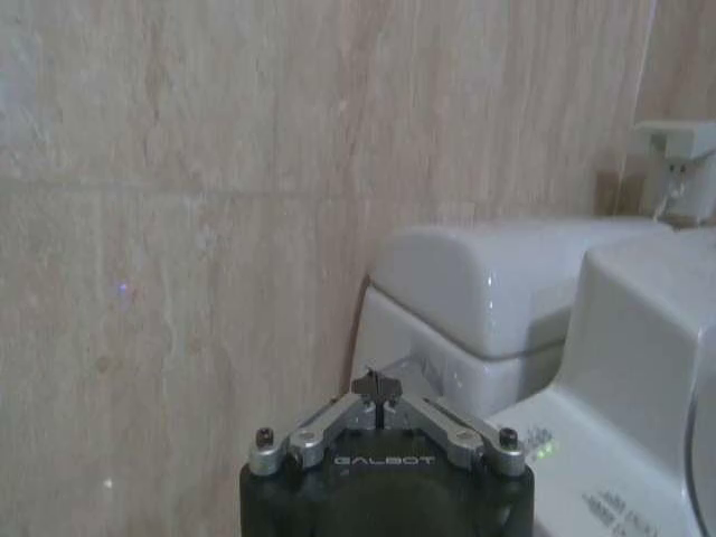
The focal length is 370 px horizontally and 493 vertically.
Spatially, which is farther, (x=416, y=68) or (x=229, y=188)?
(x=416, y=68)

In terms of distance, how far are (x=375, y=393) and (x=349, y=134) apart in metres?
0.242

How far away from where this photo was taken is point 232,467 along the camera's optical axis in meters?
0.340

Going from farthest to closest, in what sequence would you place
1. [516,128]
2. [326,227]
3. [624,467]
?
[516,128] → [326,227] → [624,467]

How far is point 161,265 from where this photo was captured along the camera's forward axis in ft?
0.914

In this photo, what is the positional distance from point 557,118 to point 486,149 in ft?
0.612

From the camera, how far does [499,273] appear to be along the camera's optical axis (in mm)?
267

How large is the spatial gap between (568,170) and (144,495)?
693mm

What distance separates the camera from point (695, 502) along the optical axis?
19.0 cm

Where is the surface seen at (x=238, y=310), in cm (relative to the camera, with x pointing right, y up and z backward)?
(-11.0, -2.5, -32.1)

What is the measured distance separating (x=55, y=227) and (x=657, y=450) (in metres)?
0.380

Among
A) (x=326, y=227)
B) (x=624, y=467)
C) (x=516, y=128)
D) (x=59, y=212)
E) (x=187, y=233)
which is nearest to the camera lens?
(x=624, y=467)

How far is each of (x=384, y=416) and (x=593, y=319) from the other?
0.151 metres

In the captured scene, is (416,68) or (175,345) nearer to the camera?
(175,345)

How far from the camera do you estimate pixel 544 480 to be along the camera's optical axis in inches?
7.40

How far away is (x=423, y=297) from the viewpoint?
1.002 feet

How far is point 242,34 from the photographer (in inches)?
11.22

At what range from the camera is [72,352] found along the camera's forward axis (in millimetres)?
253

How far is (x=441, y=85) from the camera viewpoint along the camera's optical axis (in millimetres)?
421

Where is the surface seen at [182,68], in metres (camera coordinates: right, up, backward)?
(-0.132, 0.113, -0.265)

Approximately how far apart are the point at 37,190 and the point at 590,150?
2.551 ft

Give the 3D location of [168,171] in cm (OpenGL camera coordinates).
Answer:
(-14.6, 5.7, -27.1)

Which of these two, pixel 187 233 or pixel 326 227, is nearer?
pixel 187 233
